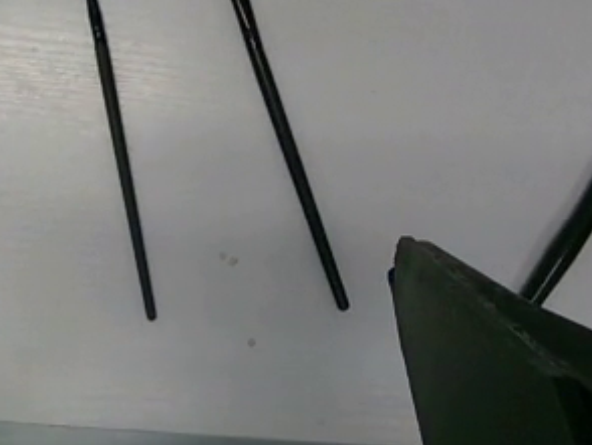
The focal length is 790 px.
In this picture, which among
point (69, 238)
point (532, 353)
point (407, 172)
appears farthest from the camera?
point (407, 172)

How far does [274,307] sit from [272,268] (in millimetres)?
18

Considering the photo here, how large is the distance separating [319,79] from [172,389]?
157 mm

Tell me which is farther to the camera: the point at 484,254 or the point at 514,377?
the point at 484,254

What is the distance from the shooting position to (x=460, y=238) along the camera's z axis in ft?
1.245

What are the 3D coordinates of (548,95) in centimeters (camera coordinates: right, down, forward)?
(11.6, -5.9, 37.8)

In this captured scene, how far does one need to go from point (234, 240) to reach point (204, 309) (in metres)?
0.034

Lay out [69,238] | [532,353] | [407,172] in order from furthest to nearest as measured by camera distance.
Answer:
[407,172] > [69,238] > [532,353]

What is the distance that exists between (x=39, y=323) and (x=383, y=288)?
15.8 centimetres

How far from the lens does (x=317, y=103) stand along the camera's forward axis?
1.182 ft

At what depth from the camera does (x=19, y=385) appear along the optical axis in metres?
0.353

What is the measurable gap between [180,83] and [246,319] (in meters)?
0.112

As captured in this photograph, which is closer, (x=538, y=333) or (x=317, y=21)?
(x=538, y=333)

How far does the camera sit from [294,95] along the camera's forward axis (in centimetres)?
35.8

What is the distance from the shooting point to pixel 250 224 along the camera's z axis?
36.2 cm

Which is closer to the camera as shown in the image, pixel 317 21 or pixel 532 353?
pixel 532 353

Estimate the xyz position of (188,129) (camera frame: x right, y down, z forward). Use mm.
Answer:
(-49, -42, 352)

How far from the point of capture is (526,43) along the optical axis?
37.3cm

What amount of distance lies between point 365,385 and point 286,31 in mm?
168

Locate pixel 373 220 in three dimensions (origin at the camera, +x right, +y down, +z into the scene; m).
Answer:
(0.035, -0.001, 0.371)

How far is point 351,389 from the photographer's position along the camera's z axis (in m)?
0.380

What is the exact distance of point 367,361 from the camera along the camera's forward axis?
14.94 inches

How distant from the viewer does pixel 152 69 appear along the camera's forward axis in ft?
1.134
